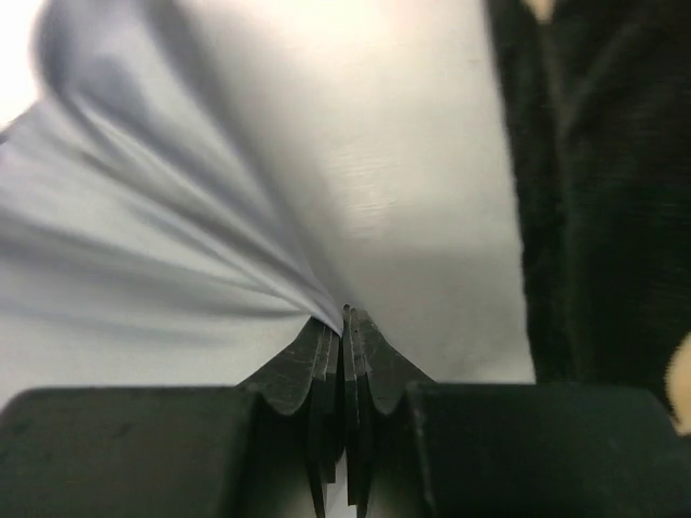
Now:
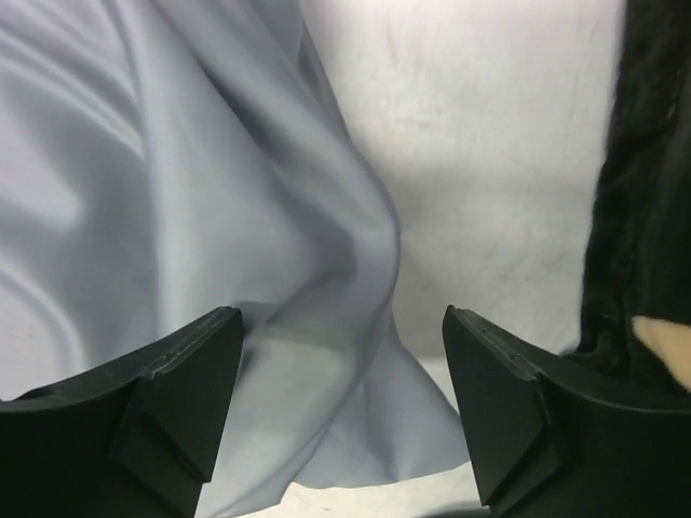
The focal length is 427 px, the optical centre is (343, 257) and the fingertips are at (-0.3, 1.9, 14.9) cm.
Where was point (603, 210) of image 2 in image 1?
[532, 290]
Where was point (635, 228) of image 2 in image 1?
[558, 306]
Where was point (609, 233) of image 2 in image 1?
[541, 310]
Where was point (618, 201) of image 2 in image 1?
[541, 283]
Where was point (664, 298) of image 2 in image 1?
[589, 371]
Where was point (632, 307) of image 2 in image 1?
[572, 378]
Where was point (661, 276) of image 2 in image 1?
[583, 352]
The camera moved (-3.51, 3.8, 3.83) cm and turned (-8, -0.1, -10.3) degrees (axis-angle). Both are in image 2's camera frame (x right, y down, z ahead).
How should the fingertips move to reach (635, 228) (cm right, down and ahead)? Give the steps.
Match in image 1: (558, 306)
Lens distortion: small
Corrected for the turn = (558, 306) rotated by (8, 0.1, 10.3) degrees = (549, 284)
Shift in x = 549 - 635 = -86 px
Pixels from centre = 549 - 343 = 206 px
Depth = (focal length * move right - pixels from centre * move ahead) / shift = (427 * (-3.51) - 206 * 3.83) / (-86) = (-1498.77 - 788.98) / (-86) = -2287.75 / (-86) = 26.6 cm
Right of the camera ≈ 18.5 cm
Down from the camera ≈ -1.9 cm
Offset = (right, down, depth) - fingertips = (18.5, -1.9, 26.6) - (-0.3, 1.9, 14.9) = (18.8, -3.8, 11.7) cm
Between the fingers? no
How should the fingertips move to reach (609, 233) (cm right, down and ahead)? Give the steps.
Match in image 1: (541, 310)
Lens distortion: small
Corrected for the turn = (541, 310) rotated by (8, 0.1, 10.3) degrees = (532, 285)
Shift in x = 532 - 609 = -77 px
Pixels from centre = 532 - 343 = 189 px
Depth = (focal length * move right - pixels from centre * move ahead) / shift = (427 * (-3.51) - 189 * 3.83) / (-77) = (-1498.77 - 723.87) / (-77) = -2222.64 / (-77) = 28.9 cm
Right of the camera ≈ 18.3 cm
Down from the camera ≈ -1.6 cm
Offset = (right, down, depth) - fingertips = (18.3, -1.6, 28.9) - (-0.3, 1.9, 14.9) = (18.6, -3.5, 14.0) cm
Between the fingers? no
